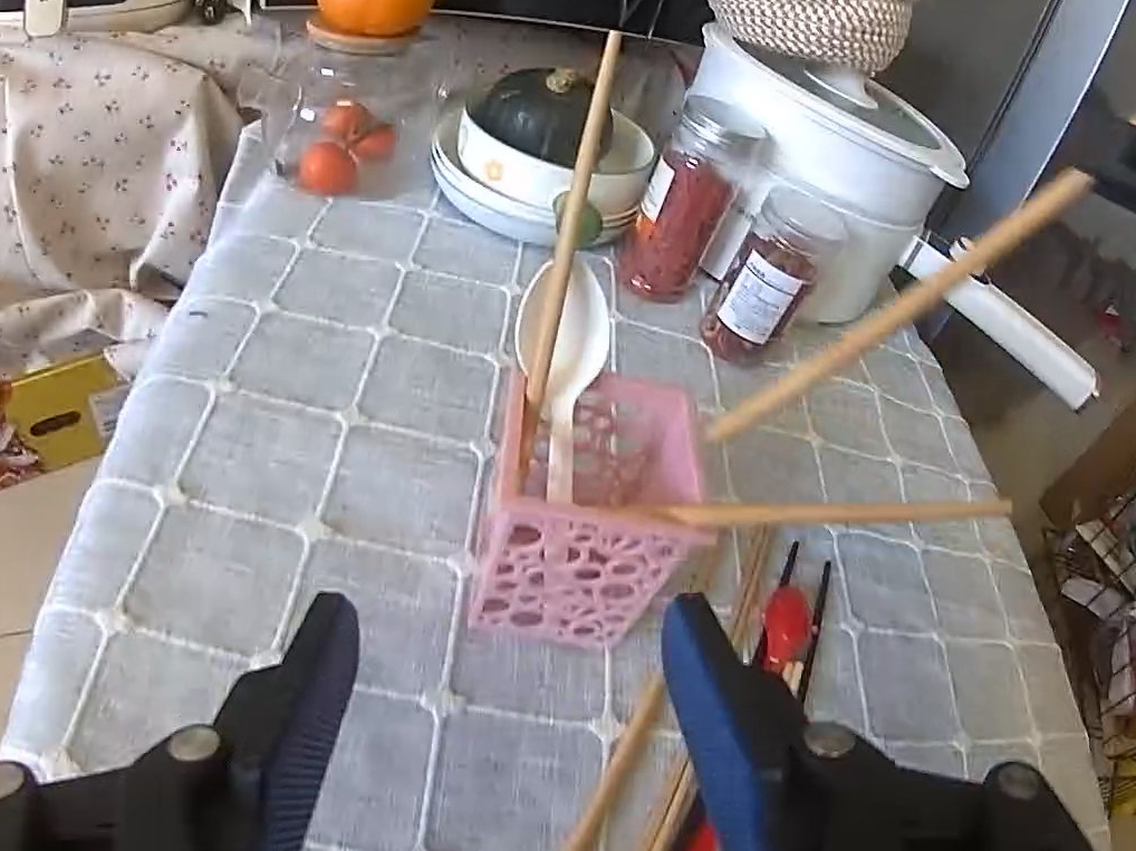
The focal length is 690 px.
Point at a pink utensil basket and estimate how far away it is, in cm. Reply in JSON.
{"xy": [559, 573], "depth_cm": 25.6}
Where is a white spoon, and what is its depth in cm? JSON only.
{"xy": [584, 337], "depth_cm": 25.5}
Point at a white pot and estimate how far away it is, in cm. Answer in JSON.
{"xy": [845, 135], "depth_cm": 38.4}
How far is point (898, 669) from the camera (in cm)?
32.3
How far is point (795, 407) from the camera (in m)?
0.448
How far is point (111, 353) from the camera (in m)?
0.571
